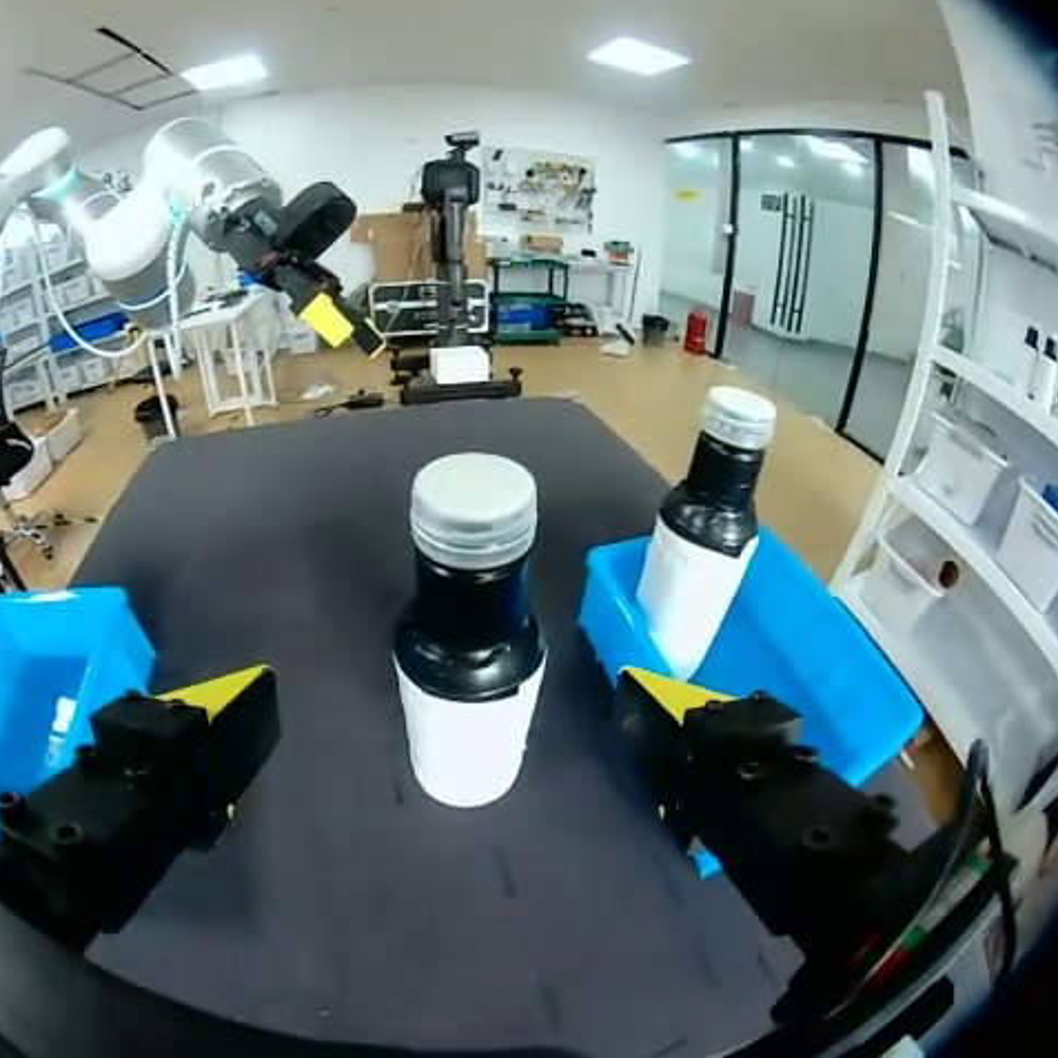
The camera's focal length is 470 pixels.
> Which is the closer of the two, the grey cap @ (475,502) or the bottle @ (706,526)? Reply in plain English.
Should be the grey cap.
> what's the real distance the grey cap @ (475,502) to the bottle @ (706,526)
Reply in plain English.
I'd say 15.6 cm.
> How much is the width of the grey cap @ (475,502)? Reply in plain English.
3.7 cm
